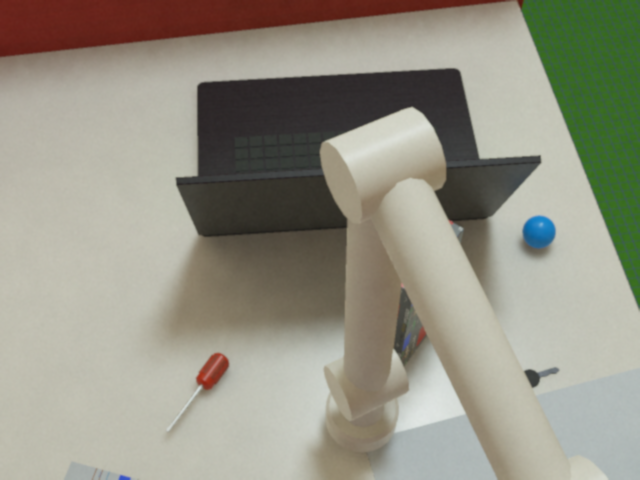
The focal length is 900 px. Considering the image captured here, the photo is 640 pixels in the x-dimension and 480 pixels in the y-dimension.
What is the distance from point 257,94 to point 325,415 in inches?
18.17

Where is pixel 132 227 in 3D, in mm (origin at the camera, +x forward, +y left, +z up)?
(1097, 230, 15)

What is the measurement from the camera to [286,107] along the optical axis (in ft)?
3.89

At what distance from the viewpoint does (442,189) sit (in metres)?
0.96

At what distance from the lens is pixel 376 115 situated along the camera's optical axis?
3.870 feet

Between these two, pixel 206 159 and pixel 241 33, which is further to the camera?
pixel 241 33

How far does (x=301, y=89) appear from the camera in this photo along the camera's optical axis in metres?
1.20

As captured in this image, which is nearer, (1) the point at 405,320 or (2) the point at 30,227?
(1) the point at 405,320

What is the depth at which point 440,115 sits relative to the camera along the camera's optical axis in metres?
1.18

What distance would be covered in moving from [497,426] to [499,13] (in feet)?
2.89

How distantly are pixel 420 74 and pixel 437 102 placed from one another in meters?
0.05

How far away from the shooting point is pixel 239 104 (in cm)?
118.8

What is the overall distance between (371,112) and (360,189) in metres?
0.63

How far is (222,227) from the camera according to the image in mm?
1052

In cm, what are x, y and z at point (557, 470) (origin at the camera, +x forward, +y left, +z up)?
(54.8, -14.5, -14.1)

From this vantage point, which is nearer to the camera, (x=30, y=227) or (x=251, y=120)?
(x=30, y=227)

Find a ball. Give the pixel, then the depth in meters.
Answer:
[539, 231], 1.055 meters

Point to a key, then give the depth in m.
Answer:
(538, 375), 0.993 m

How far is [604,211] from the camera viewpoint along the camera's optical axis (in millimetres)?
2207
